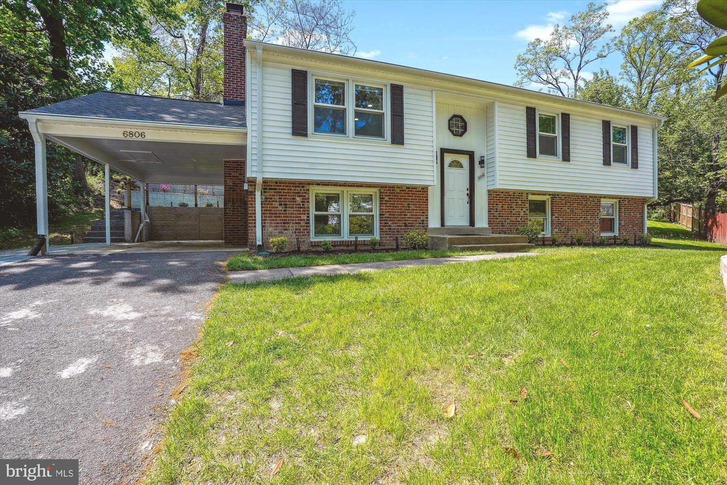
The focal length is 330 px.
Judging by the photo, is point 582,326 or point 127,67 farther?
point 127,67

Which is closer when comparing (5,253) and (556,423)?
(556,423)

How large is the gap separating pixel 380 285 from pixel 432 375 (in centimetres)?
208

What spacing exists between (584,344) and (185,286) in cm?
445

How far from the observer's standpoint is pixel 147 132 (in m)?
7.21

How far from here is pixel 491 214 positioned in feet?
30.8

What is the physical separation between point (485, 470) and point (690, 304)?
3.07 metres

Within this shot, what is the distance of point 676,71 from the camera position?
61.5 feet

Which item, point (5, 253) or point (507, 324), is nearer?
point (507, 324)

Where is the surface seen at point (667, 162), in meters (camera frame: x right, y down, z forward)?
(16.31, -4.30, 17.45)

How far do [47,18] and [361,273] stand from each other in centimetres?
1678

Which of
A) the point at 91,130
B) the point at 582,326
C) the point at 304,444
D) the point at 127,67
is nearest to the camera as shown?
the point at 304,444

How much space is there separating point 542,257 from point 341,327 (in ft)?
16.0

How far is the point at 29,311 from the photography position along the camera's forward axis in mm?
3336

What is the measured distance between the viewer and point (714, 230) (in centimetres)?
1544

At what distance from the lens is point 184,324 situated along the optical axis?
3084 mm

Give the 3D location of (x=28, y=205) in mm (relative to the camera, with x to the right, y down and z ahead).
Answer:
(-10770, -1203, 10461)

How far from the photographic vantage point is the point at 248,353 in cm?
242

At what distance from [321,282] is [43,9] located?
51.3ft

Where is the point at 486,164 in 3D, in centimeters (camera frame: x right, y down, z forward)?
(354, -223, 935)

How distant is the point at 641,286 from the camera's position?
12.2 feet

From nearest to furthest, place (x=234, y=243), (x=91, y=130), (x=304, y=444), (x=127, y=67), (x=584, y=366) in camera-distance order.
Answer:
(x=304, y=444), (x=584, y=366), (x=91, y=130), (x=234, y=243), (x=127, y=67)

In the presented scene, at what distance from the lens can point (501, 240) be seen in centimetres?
841
